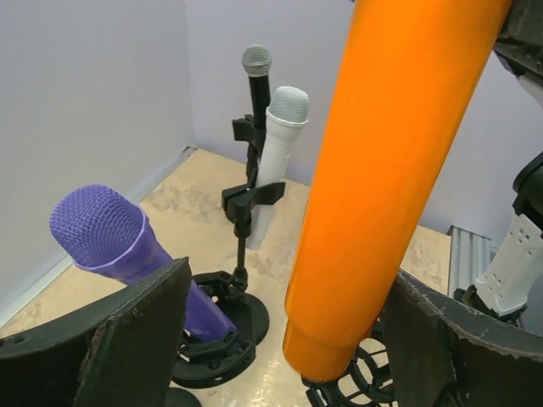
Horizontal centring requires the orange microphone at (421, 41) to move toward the left.
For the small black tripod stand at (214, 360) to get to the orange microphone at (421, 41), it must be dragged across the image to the right.
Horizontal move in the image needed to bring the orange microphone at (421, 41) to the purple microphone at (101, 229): left.
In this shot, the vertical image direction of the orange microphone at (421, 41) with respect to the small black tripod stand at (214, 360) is up.
